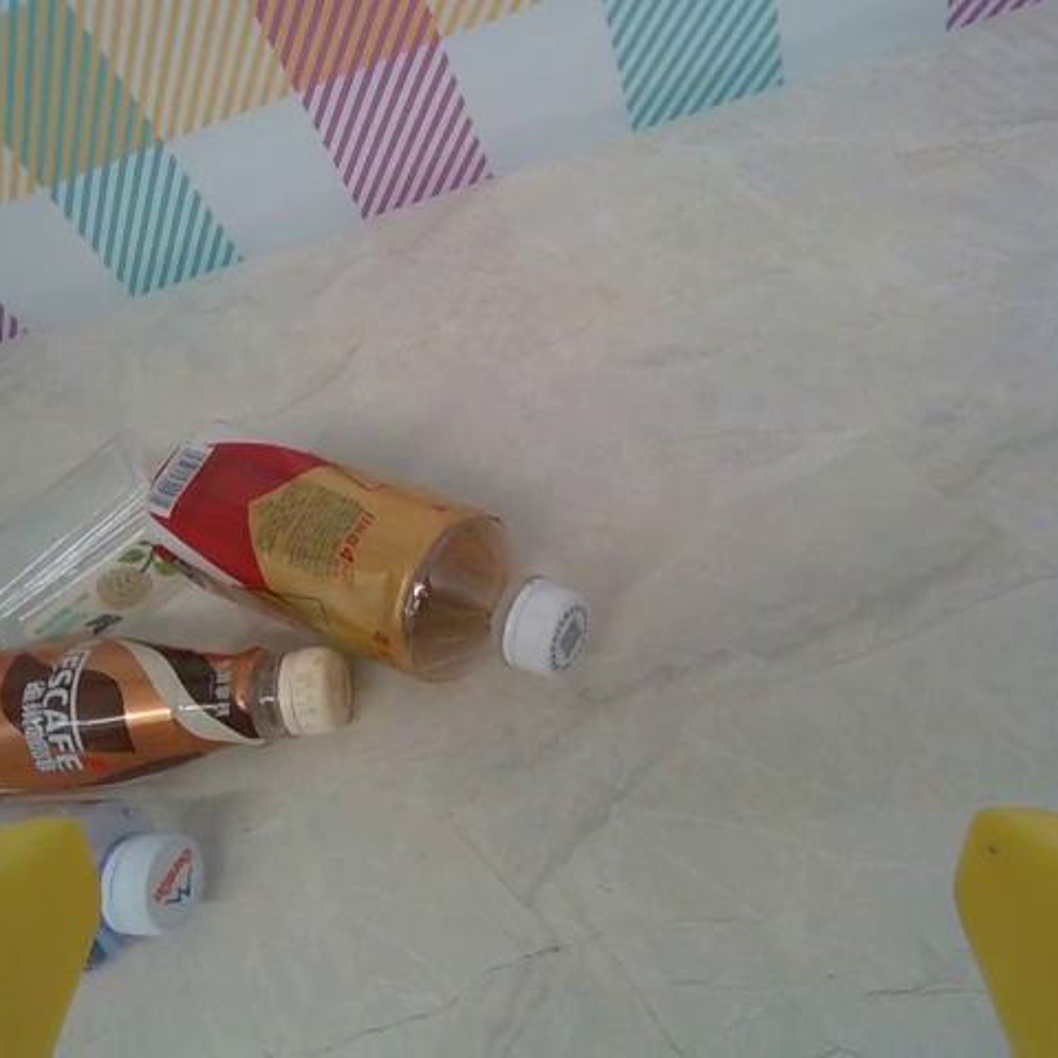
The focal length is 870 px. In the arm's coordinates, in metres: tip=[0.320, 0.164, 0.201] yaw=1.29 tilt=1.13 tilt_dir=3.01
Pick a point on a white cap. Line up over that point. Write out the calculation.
White cap: at (547, 622)
Where the gripper would land: (733, 1053)
Gap right in the picture ≈ -0.035 m
Gap up in the picture ≈ 0.118 m
Picture right, in the arm's axes = (cos(yaw), sin(yaw)) = (cos(1.29), sin(1.29)) = (0.277, 0.961)
Picture up, in the arm's axes = (-sin(yaw), cos(yaw)) = (-0.961, 0.277)
Move = gap right × picture right + gap up × picture up = -0.035 × (0.277, 0.961) + 0.118 × (-0.961, 0.277) = (-0.123, -0.001) m
Target = tip + move = (0.320, 0.164) + (-0.123, -0.001) = (0.197, 0.163) m
Length of the move = √((-0.123)² + (-0.001)²) = 0.123 m
Already lined up (within 0.02 m)? 0.123 ≥ 0.02, so no
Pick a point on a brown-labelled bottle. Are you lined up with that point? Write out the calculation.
Brown-labelled bottle: at (71, 715)
Where the gripper would land: (733, 1053)
Gap right in the picture ≈ -0.210 m
Gap up in the picture ≈ 0.107 m
Picture right, in the arm's axes = (cos(yaw), sin(yaw)) = (cos(1.29), sin(1.29)) = (0.277, 0.961)
Picture up, in the arm's axes = (-sin(yaw), cos(yaw)) = (-0.961, 0.277)
Move = gap right × picture right + gap up × picture up = -0.210 × (0.277, 0.961) + 0.107 × (-0.961, 0.277) = (-0.161, -0.172) m
Target = tip + move = (0.320, 0.164) + (-0.161, -0.172) = (0.159, -0.008) m
Length of the move = √((-0.161)² + (-0.172)²) = 0.236 m
Lined up (within 0.02 m)? 0.236 ≥ 0.02, so no
